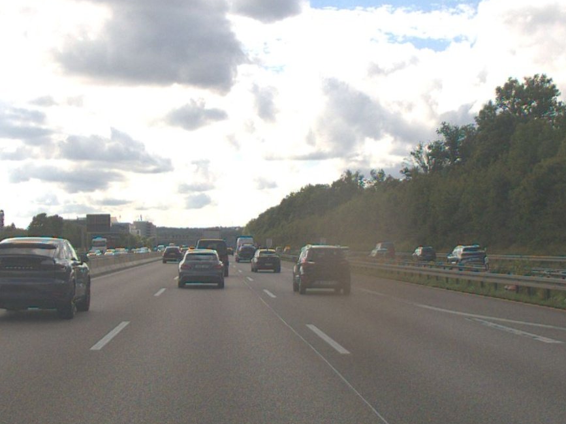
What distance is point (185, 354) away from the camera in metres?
15.0

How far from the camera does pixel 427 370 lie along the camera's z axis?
13431 millimetres

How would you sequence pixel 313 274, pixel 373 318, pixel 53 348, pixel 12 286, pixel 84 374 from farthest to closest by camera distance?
pixel 313 274
pixel 373 318
pixel 12 286
pixel 53 348
pixel 84 374

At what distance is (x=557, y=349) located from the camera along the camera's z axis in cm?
1652

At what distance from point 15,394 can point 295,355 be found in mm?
5477

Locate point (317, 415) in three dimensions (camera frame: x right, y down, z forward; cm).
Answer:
(31, 177, 959)

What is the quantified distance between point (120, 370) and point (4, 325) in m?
7.93

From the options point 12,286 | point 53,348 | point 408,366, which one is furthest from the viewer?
point 12,286

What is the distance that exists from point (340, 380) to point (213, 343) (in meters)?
4.92

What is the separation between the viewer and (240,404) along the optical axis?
10.2 m

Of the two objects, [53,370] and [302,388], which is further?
[53,370]

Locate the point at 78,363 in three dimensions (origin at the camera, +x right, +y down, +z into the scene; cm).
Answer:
(-265, 188, 1356)

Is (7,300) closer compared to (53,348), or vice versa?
(53,348)

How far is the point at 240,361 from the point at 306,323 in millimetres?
7340

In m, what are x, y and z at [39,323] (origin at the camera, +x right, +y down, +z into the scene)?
(-4.77, 2.08, 20.38)

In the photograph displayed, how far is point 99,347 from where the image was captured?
15.7m

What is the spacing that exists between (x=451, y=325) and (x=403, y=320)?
1.36m

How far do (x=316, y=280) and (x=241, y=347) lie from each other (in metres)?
19.0

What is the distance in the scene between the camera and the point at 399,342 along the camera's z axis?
56.8ft

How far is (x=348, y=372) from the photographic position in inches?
501

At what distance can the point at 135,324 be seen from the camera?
810 inches

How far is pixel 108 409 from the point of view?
980 centimetres

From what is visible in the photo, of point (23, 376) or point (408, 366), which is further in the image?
point (408, 366)
